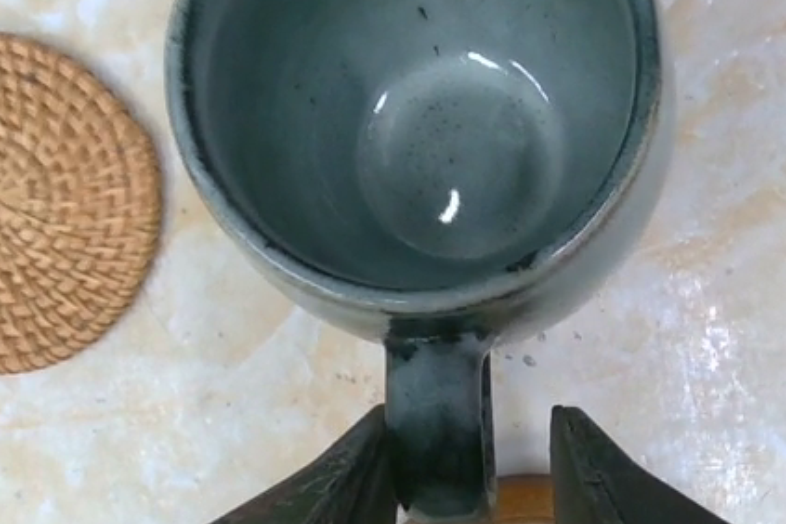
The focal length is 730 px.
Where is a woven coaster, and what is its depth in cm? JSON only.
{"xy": [32, 190], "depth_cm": 21.0}
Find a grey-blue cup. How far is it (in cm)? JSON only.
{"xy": [419, 78], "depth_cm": 18.5}
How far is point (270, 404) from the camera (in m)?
0.212
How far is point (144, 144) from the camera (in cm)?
20.7
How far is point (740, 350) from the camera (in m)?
0.204
